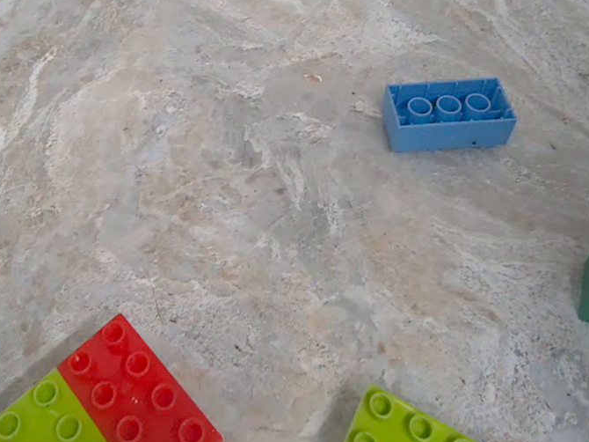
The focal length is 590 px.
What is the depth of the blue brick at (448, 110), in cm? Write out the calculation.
True span: about 3.9 cm
Edges: (447, 80), (451, 149)
Span in the image = sqrt((451 - 447)^2 + (149 - 80)^2) = 69 px
Depth = focal length * true span / span in the image = 590 * 3.9 / 69 = 33.3 cm
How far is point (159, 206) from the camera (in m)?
0.318
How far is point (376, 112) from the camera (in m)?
0.350
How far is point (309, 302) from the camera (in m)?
0.279
